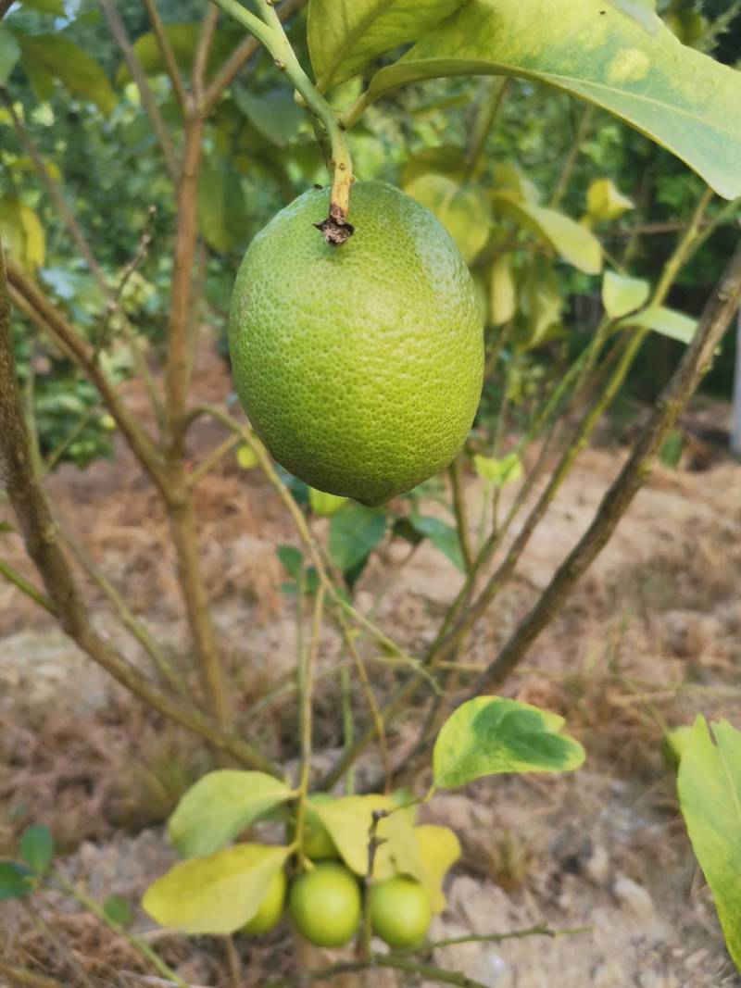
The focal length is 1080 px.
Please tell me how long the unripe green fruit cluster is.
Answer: 7.8 centimeters
